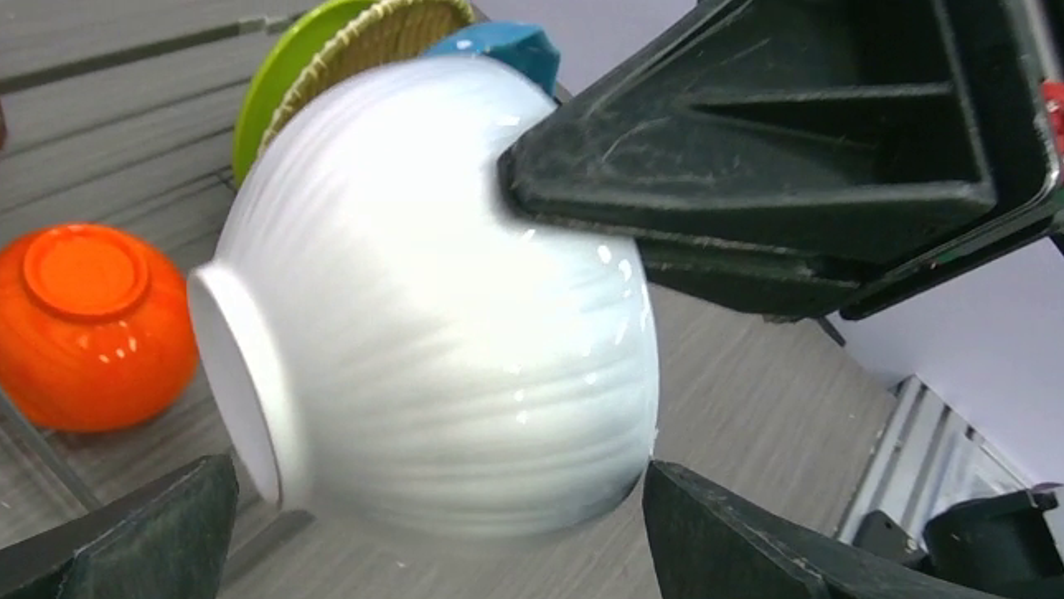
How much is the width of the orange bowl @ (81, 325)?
9.8 cm.
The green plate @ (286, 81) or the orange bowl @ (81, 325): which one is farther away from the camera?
The green plate.
